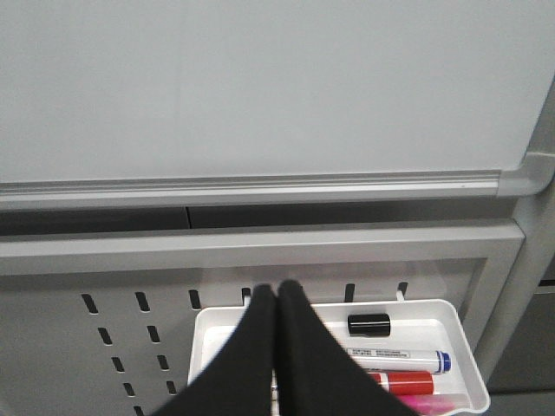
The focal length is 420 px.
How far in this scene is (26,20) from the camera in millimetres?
194

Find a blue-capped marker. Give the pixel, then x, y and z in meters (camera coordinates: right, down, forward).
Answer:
[403,357], at (0.088, 0.113, 0.305)

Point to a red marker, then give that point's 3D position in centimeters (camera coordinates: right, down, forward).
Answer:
(403,381), at (8.3, 12.4, 29.0)

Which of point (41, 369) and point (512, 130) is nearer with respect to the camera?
point (512, 130)

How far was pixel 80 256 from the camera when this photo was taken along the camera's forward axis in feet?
0.92

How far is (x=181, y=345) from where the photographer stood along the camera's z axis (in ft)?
1.19

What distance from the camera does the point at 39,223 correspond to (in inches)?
10.77

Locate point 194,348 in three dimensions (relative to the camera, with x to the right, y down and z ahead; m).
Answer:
(-0.062, 0.108, 0.308)

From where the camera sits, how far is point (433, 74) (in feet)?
0.71

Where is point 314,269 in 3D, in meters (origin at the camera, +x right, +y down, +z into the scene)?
(0.024, 0.051, 0.307)

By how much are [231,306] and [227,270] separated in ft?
0.14

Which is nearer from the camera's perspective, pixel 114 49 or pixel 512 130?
pixel 114 49

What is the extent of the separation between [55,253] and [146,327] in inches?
4.09

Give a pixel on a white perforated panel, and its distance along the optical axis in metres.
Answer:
(121, 338), 0.355 metres

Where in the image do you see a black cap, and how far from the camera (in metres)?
(369,325), 0.330 metres

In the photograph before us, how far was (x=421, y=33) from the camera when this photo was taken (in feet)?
0.67

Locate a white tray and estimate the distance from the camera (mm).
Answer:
(451, 316), 323 mm

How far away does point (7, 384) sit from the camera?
1.286 feet

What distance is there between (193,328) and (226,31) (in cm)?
24.2

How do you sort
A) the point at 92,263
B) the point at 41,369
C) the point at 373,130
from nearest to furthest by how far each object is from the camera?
the point at 373,130
the point at 92,263
the point at 41,369

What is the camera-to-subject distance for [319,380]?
7.0cm
